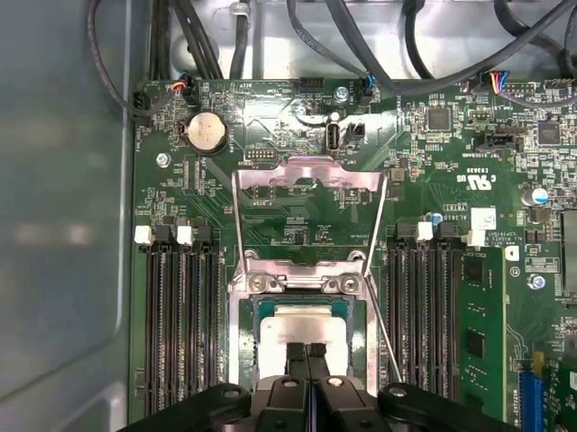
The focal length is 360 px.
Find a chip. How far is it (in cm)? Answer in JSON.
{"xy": [547, 130], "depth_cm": 18.6}
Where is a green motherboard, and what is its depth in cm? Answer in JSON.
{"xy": [471, 166], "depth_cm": 18.7}
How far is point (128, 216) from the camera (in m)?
0.19
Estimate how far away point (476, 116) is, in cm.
18.8
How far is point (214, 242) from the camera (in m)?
0.19
